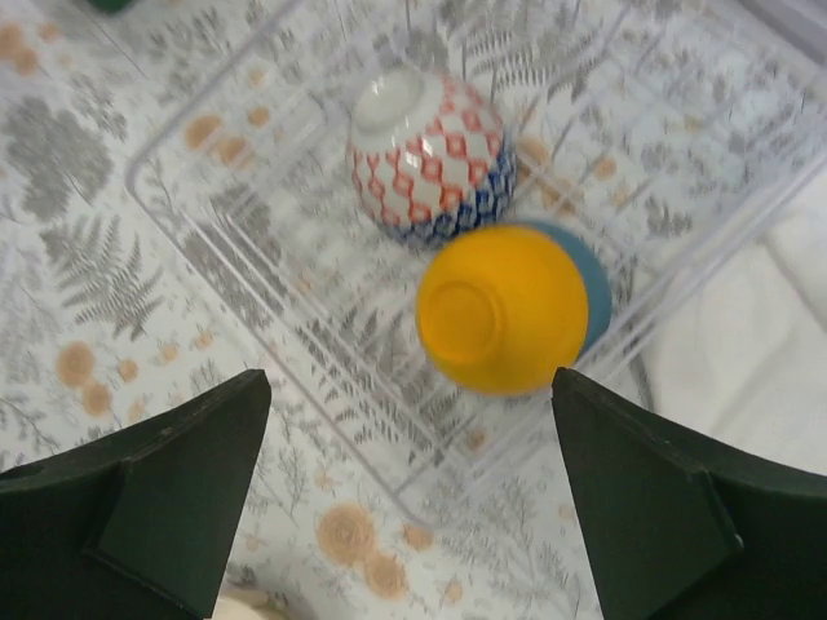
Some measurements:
**Question:** Let's figure out how wide the orange-yellow bowl is.
**Answer:** 10.0 centimetres

**Question:** Which is closer: the orange-yellow bowl, the white cloth located at (737, 361)?
**Answer:** the orange-yellow bowl

